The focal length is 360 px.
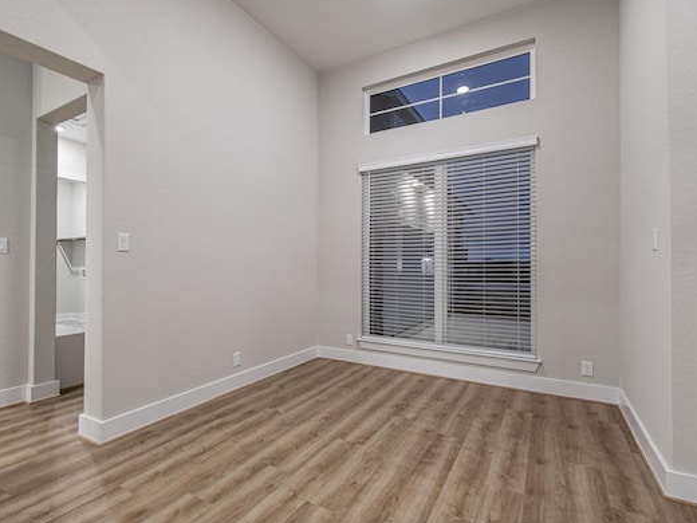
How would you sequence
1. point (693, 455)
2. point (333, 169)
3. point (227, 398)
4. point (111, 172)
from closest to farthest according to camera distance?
point (693, 455)
point (111, 172)
point (227, 398)
point (333, 169)

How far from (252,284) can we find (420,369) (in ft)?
6.40

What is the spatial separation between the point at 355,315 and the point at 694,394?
2.87 metres

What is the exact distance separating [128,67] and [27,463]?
2.51 metres

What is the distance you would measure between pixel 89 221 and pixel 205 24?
6.26 feet

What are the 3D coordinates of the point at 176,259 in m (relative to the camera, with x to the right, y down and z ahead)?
(-1.33, -0.02, 2.69)

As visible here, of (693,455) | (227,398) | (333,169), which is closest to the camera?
(693,455)

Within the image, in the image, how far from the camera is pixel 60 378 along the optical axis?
10.3ft

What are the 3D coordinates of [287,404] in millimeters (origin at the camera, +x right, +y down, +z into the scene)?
(-505, 1160, 2902)

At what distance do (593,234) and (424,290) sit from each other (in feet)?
5.00

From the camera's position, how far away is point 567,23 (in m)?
3.32

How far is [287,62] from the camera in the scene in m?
3.99

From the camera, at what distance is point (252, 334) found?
344 centimetres

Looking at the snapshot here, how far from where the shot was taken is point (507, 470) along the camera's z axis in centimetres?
206

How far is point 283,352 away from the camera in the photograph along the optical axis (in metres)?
3.86

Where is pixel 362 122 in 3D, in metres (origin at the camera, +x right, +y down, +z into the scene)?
(0.14, -1.60, 4.25)

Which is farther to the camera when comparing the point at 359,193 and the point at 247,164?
the point at 359,193

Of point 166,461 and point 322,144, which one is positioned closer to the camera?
point 166,461

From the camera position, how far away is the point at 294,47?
4.00 metres

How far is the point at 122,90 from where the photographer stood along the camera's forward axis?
231 centimetres

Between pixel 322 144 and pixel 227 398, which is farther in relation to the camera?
pixel 322 144

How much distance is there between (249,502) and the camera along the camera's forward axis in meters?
1.66

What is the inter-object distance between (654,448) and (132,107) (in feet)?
12.3
